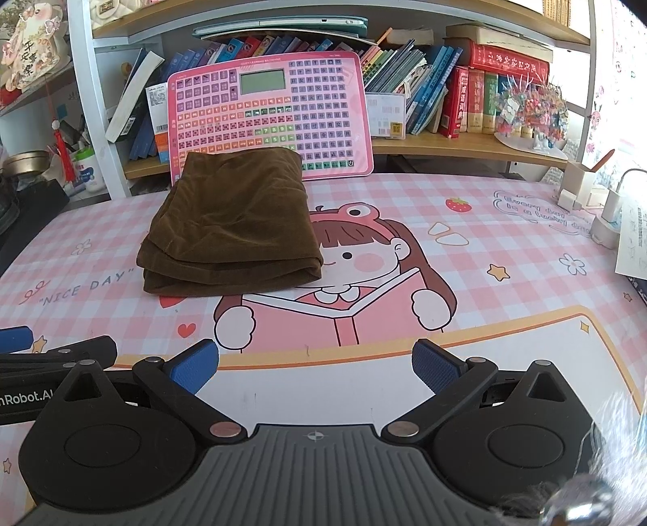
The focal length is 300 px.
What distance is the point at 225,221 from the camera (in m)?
0.286

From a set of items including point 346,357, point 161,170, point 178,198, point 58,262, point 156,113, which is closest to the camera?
point 346,357

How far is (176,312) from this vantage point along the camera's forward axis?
0.248 meters

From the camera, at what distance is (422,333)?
0.217 meters

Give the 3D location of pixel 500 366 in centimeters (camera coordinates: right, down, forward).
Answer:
(13.8, 7.1, 18.4)

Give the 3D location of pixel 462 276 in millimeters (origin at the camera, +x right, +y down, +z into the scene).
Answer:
(141, 7, 262)

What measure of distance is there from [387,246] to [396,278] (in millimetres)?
49

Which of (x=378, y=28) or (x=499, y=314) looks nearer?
(x=499, y=314)

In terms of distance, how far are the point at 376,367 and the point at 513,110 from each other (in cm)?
52.1

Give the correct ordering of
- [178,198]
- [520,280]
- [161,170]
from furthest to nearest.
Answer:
[161,170] → [178,198] → [520,280]

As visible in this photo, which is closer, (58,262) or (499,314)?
(499,314)

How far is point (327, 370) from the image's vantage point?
19.9 centimetres

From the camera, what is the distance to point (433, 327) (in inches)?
8.64

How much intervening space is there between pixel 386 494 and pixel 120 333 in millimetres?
268

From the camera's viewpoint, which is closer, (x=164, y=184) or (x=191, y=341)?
(x=191, y=341)

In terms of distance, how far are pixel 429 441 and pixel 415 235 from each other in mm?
286

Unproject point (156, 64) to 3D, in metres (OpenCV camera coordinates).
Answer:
(-0.247, -0.324, 0.347)

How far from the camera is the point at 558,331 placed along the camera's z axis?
198 millimetres

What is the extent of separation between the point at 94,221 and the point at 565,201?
0.788 metres

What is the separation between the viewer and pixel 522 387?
6.1cm

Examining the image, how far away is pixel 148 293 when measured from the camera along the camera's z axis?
268mm

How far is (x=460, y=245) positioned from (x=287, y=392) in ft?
0.766

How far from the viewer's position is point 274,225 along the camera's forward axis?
26.0 centimetres
